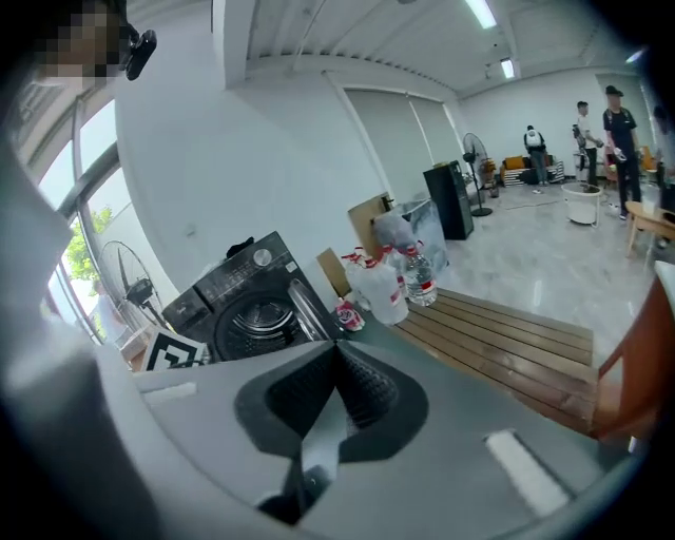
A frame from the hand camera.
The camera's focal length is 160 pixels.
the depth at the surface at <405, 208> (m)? Approximately 1.704 metres
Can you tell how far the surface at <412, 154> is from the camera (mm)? Approximately 2100 millimetres
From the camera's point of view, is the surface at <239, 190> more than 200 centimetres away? No
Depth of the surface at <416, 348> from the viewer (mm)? Approximately 802 millimetres
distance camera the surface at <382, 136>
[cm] Approximately 176.5 centimetres
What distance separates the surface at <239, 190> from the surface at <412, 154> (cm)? Approximately 251.0 centimetres
